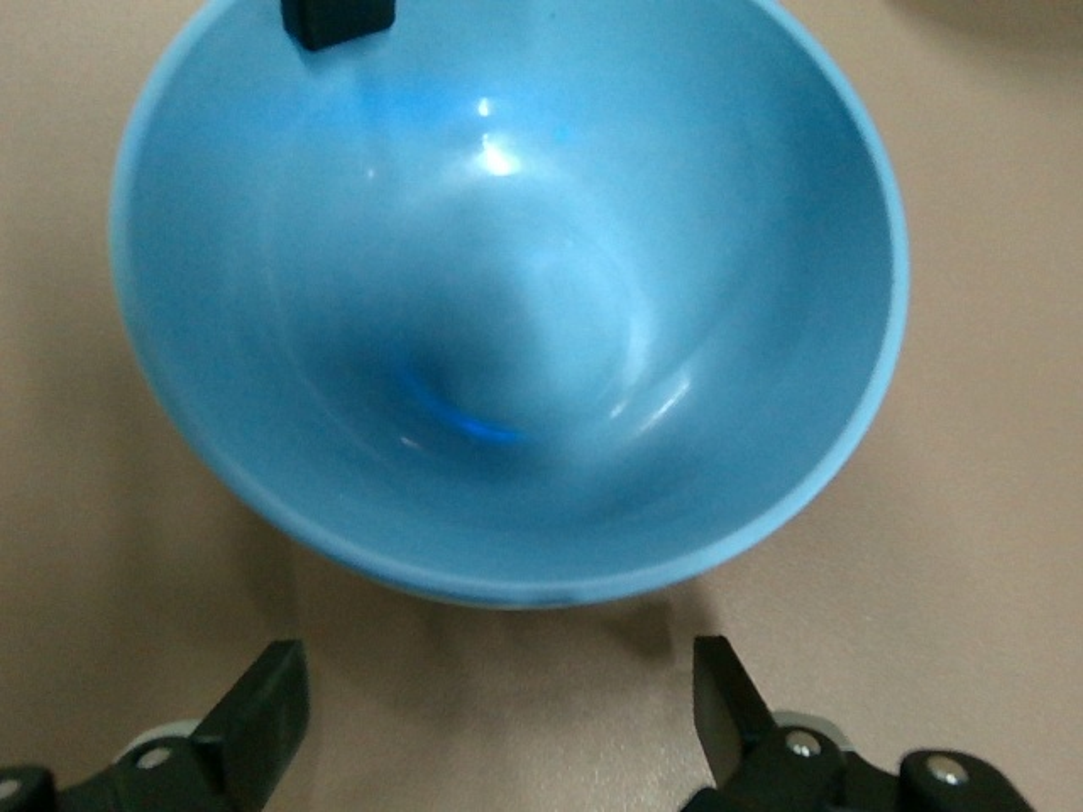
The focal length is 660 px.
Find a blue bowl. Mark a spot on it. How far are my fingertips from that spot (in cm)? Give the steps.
Where the fingertips would meet: pixel (502, 646), depth ≈ 16.4 cm
Blue bowl: pixel (516, 295), depth ≈ 17.6 cm
Ahead = object depth - fingertip depth = 17.6 - 16.4 = 1.2 cm
Right of the fingertips ≈ 0.3 cm
Down from the fingertips ≈ -9.0 cm
Straight-line distance = √(ahead² + right² + down²) = √(1.2² + 0.3² + (-9.0)²) = 9.1 cm
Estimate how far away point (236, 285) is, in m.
0.138
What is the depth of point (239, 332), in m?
0.134
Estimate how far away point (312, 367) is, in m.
0.152
